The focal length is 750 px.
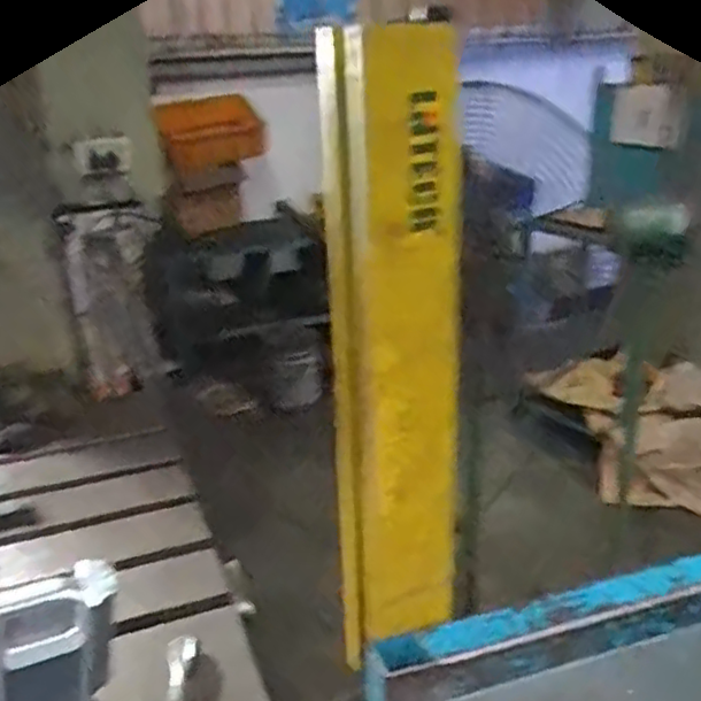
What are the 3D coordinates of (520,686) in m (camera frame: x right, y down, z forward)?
(0.129, 0.257, 0.569)

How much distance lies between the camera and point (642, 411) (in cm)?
228.4

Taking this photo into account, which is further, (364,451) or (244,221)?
(244,221)

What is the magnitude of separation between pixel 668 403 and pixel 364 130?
2078 mm

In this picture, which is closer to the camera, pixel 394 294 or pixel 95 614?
pixel 394 294

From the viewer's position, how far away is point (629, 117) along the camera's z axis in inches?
92.01

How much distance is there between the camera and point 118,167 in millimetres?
1410

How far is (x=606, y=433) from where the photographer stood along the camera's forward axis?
256.5 cm

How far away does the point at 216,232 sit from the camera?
2.646 meters

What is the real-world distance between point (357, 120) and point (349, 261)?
8.6 cm

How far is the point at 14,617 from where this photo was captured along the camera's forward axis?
587 mm

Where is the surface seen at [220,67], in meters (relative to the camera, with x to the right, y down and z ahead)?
(-0.481, -1.045, 2.750)

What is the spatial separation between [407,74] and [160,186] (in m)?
1.539

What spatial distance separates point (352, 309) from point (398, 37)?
166 mm

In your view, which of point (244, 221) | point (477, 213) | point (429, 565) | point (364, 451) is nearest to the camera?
point (364, 451)

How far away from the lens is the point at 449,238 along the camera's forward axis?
48.1 cm

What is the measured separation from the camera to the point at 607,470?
2.168 meters

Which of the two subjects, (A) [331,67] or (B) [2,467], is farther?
(B) [2,467]

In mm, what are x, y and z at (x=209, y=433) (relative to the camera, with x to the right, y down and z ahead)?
(-256, 151, 1354)

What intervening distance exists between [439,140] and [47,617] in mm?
472

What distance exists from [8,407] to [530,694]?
0.761 meters

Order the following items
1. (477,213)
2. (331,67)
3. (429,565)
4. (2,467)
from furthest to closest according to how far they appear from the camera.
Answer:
(477,213)
(2,467)
(429,565)
(331,67)

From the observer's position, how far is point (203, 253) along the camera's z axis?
2.644 meters
